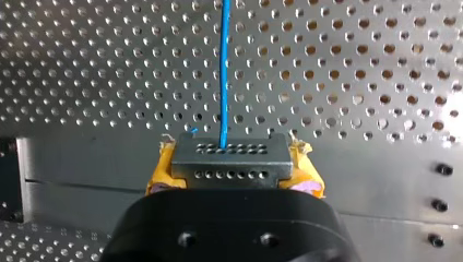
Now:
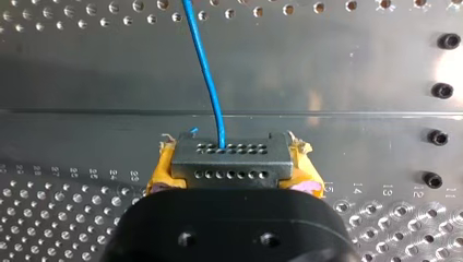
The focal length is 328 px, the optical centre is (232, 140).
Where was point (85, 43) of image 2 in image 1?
[150, 139]
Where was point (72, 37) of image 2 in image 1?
[139, 134]
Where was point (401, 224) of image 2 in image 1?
out of view
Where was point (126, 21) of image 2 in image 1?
[185, 126]
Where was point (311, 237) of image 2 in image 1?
on the gripper
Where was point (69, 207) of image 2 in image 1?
out of view
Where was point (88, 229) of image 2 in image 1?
out of view
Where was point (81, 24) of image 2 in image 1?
[148, 125]
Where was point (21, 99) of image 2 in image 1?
[88, 178]
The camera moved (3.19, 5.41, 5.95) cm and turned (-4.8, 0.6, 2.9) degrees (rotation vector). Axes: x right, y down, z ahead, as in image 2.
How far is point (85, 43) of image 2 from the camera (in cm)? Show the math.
In image 1: (150, 139)
Lens distortion: small
Without the rotation = (150, 139) rotated by (4.8, -0.6, -2.9) degrees = (145, 116)
Parallax in y = 116 − 43 = 73 px
Pixels from centre = 116 − 140 = -24 px
Depth = (focal length × move down − pixels from centre × move ahead) ÷ parallax = (328 × 5.41 − (-24) × 5.95) ÷ 73 = (1774.48 − (-142.8)) ÷ 73 = 1917.28 ÷ 73 = 26.3 cm
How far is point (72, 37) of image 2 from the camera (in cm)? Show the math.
In image 1: (139, 134)
Lens distortion: small
Without the rotation = (139, 134) rotated by (4.8, -0.6, -2.9) degrees = (134, 111)
Parallax in y = 111 − 37 = 74 px
Pixels from centre = 111 − 140 = -29 px
Depth = (focal length × move down − pixels from centre × move ahead) ÷ parallax = (328 × 5.41 − (-29) × 5.95) ÷ 74 = (1774.48 − (-172.55)) ÷ 74 = 1947.03 ÷ 74 = 26.3 cm
